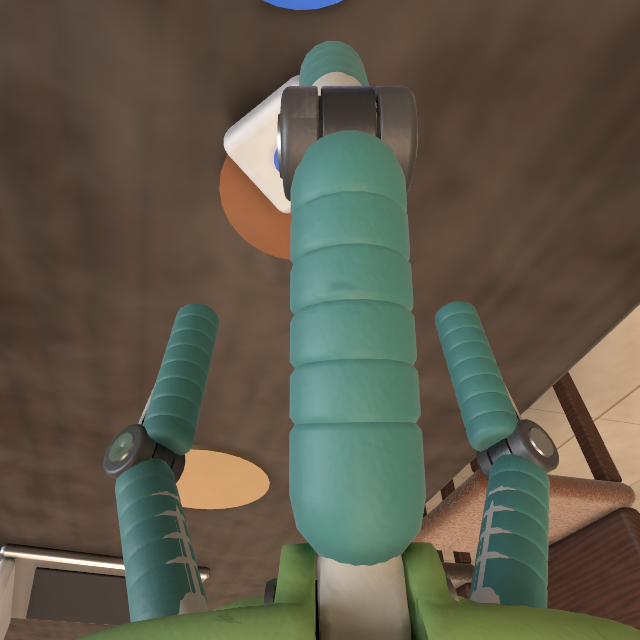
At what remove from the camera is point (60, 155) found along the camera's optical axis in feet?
0.607

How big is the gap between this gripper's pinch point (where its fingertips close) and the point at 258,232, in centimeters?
8.8

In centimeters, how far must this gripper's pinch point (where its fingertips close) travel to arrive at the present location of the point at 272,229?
8.6

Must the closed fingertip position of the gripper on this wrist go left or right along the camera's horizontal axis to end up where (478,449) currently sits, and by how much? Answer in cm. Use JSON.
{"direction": "right", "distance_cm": 4.0}

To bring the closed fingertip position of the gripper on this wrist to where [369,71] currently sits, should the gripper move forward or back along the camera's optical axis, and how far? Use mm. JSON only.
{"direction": "forward", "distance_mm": 34}

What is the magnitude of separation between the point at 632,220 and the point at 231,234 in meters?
0.189

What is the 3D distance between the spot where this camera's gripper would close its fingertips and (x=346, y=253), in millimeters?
85

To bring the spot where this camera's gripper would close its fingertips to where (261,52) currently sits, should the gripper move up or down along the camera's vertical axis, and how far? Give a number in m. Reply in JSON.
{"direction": "up", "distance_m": 0.079}

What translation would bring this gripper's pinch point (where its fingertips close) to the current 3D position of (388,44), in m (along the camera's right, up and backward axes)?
(0.021, 0.081, -0.028)

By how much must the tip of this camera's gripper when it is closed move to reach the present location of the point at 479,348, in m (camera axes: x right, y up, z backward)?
(0.044, -0.024, -0.002)

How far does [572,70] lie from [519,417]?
0.429 feet

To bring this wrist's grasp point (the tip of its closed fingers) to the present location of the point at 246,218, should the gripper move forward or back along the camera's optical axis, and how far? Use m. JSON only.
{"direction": "forward", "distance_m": 0.073}

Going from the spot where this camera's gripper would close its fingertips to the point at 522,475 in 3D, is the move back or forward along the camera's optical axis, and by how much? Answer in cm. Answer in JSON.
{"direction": "back", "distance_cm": 2.3}

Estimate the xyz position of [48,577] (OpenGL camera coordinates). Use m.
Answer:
(-0.329, -0.312, -0.548)

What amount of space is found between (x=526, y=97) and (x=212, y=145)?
12.3 centimetres

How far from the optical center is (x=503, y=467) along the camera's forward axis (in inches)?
4.37

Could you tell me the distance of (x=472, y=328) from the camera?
138mm

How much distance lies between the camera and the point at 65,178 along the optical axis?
7.57 inches

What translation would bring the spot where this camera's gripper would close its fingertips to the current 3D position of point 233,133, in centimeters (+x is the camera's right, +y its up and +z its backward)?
(-3.4, 5.2, -3.4)

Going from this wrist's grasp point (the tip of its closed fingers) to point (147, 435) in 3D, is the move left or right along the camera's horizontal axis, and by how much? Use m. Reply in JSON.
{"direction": "left", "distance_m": 0.046}
